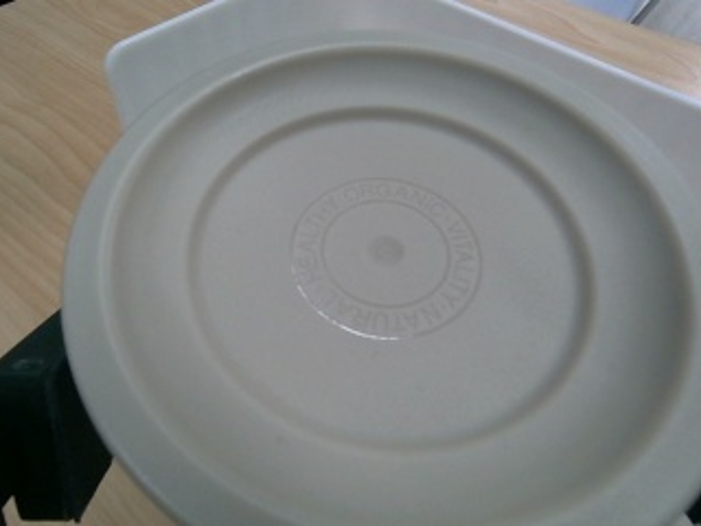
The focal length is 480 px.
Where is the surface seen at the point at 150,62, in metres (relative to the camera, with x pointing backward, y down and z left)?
(-0.178, -0.077, 0.077)

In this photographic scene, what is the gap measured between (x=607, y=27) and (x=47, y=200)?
428 millimetres

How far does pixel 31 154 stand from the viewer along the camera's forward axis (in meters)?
0.262

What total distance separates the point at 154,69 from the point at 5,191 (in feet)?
0.434

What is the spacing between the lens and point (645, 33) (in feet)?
1.288

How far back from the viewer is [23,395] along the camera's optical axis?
6.0 centimetres

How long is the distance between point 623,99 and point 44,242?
0.260m

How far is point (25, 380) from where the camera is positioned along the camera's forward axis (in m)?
0.060

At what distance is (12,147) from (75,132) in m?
0.036

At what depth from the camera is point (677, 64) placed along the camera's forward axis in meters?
0.369

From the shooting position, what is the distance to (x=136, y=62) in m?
0.173

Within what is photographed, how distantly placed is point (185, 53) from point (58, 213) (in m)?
0.115

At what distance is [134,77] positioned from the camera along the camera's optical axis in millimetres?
176

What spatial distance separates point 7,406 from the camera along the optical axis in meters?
0.061

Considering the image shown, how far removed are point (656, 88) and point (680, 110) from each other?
0.036 feet

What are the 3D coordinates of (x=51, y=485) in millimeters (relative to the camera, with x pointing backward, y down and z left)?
(-64, 32, 42)

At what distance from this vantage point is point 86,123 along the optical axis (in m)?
0.280

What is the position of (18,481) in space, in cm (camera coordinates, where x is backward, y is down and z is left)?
(-6.4, 3.1, 4.7)
